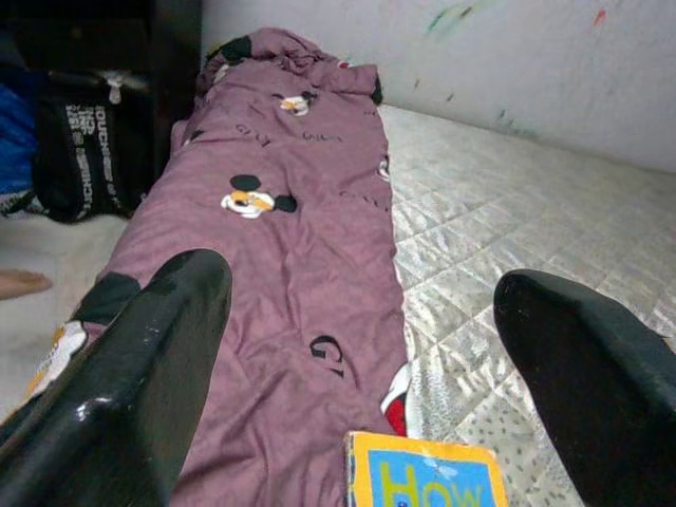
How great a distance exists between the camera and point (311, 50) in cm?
123.7

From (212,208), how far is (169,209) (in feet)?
0.211

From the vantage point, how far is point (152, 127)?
3.492 ft

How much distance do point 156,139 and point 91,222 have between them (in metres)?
0.292

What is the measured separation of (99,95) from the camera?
3.264 feet

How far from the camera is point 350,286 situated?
1.941 feet

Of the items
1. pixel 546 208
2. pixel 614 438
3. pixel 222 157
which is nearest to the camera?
pixel 614 438

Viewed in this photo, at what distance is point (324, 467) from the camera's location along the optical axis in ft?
1.218

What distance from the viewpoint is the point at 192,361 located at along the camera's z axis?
7.8 centimetres

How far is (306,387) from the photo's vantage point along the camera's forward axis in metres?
0.430

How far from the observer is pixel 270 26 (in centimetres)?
122.9

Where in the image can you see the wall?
(507,64)

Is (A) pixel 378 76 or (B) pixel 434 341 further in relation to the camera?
(A) pixel 378 76

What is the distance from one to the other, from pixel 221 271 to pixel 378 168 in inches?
33.05

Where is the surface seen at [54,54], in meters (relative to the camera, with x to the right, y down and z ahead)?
(-0.616, -0.428, 0.927)

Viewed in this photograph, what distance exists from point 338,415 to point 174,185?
48.4 cm

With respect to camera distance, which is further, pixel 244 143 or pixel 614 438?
pixel 244 143

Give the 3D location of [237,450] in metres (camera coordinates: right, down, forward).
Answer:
(-0.081, 0.155, 0.336)
